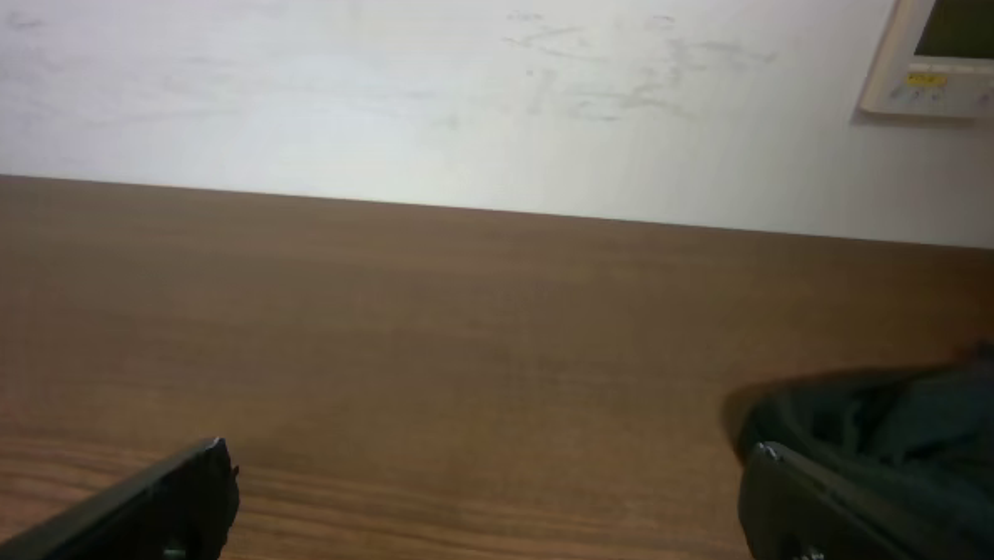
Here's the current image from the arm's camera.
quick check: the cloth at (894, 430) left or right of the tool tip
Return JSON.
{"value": "right"}
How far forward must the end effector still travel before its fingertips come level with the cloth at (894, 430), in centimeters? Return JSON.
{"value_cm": 18.5}
